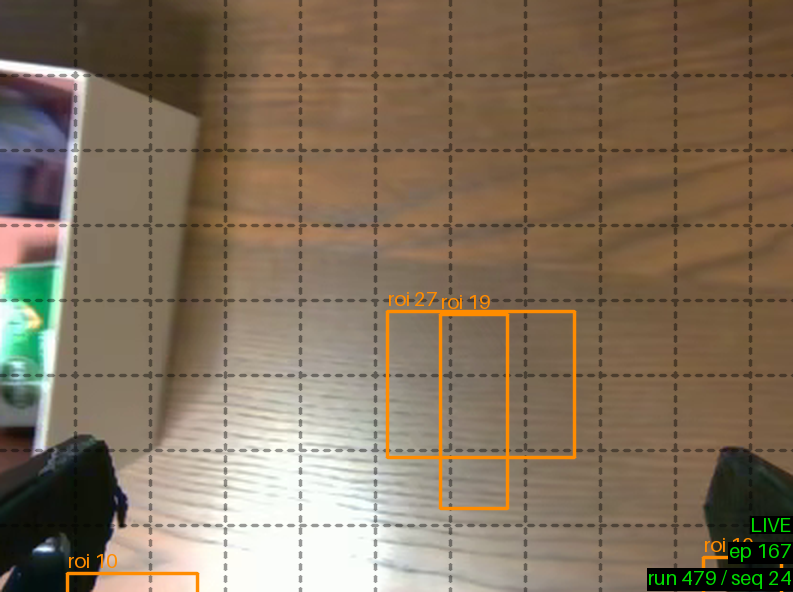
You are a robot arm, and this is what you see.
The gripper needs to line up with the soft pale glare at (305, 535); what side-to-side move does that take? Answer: Left by 5.4 cm
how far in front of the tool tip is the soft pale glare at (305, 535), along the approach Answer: Approx. 17.0 cm
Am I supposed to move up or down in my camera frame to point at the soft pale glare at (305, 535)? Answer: Down
